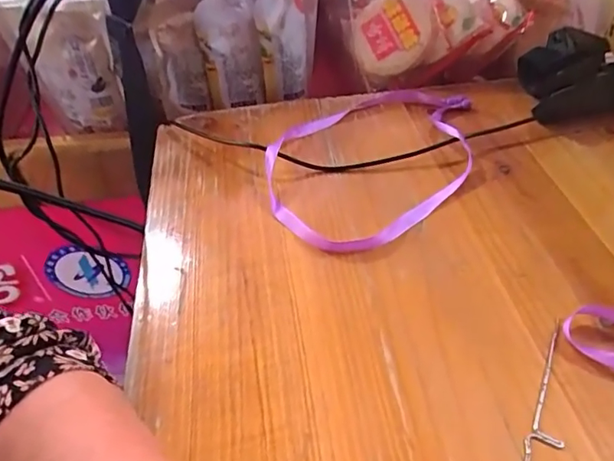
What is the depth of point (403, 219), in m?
0.399
